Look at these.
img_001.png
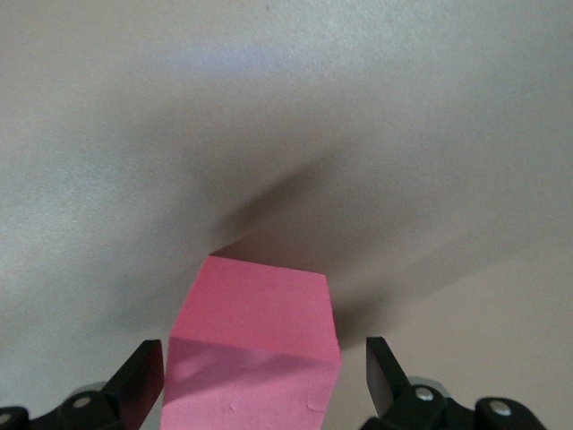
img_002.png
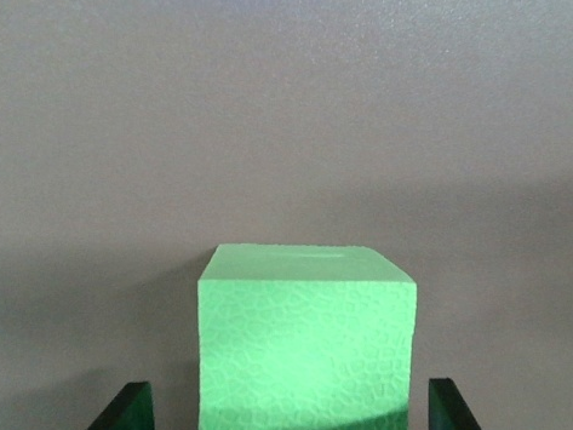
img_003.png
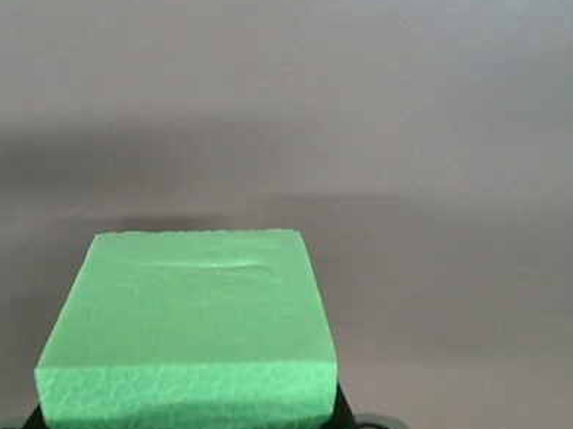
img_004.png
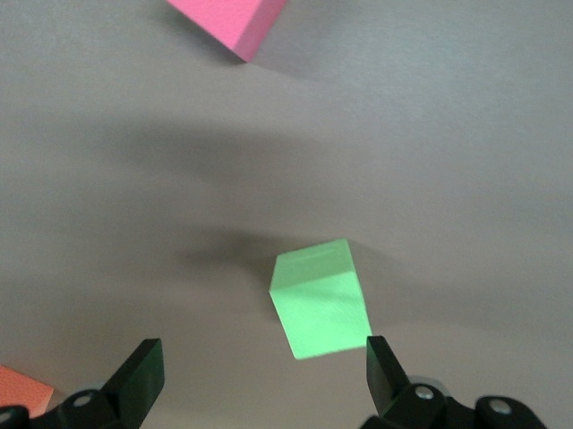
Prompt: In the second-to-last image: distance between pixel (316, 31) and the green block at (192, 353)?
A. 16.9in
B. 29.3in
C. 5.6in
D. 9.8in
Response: C.

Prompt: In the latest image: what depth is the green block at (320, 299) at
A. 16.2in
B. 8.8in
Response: B.

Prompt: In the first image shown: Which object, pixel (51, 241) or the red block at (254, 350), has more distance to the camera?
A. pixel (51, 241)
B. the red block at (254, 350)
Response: A.

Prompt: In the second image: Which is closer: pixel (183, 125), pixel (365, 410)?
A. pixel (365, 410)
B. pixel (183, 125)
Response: A.

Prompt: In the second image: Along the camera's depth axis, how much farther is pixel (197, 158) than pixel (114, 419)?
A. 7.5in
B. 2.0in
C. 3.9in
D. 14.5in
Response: B.

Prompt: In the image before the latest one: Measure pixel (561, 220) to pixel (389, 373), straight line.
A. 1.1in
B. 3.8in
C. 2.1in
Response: B.

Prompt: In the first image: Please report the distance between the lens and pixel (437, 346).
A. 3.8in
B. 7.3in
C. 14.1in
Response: B.

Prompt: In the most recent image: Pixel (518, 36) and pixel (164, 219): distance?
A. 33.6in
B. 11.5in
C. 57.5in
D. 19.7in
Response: B.

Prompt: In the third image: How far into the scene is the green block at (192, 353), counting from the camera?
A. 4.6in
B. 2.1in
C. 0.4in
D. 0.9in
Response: A.

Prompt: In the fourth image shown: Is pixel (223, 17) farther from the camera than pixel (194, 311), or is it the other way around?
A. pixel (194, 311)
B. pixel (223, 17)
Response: A.

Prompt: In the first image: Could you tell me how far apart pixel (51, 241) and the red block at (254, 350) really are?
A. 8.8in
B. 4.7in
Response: B.

